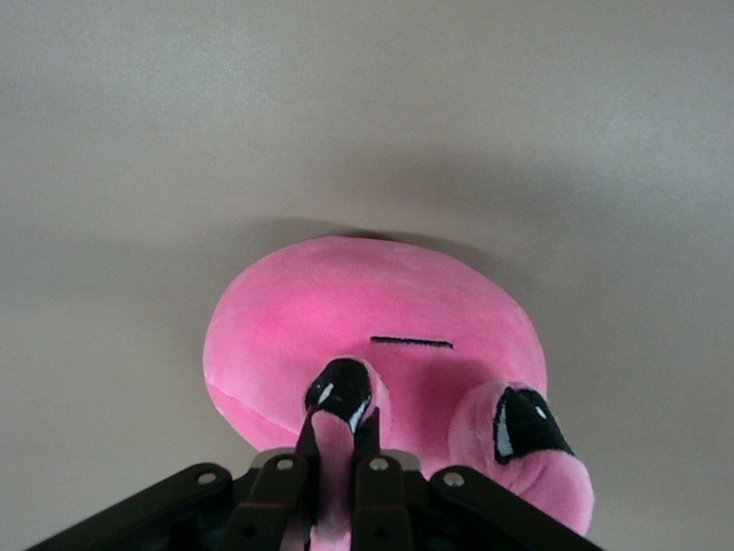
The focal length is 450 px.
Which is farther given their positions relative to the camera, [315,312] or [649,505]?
[649,505]

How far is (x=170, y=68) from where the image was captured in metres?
0.256

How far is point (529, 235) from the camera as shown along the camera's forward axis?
0.974 feet

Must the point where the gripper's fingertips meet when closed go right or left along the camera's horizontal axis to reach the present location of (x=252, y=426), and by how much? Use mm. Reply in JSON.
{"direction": "left", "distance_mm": 40}

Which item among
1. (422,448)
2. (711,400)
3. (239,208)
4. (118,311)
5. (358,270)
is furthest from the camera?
(711,400)

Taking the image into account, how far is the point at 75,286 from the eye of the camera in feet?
0.978

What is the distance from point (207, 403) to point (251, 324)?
0.170m

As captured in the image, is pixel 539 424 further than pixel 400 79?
No

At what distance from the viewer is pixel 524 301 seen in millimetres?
312

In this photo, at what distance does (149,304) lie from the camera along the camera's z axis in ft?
0.998

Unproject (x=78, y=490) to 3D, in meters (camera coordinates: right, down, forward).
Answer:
(-0.235, 0.169, 0.354)

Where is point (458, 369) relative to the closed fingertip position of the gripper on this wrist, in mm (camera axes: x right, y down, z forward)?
(47, -25, 21)

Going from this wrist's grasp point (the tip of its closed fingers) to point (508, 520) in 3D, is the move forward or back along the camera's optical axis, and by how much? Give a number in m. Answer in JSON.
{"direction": "back", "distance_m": 0.070}

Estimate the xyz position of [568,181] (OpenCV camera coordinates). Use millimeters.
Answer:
(128, -64, 286)

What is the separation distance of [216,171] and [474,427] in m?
0.215

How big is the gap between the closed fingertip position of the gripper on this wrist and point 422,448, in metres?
0.035

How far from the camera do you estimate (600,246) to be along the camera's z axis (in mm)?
301

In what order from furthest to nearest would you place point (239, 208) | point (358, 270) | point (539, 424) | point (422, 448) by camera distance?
point (239, 208) > point (358, 270) > point (422, 448) > point (539, 424)

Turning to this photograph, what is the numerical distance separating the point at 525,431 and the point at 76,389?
322mm

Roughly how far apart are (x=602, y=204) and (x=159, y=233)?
291 millimetres

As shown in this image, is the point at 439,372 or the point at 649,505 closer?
the point at 439,372

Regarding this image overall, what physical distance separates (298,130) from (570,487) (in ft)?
0.757

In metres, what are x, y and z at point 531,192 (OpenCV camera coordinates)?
(0.104, -0.057, 0.287)

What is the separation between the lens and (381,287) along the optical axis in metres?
0.194

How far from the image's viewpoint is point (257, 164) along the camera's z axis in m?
0.276

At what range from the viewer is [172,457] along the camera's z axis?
347 mm

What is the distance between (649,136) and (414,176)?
0.494 feet
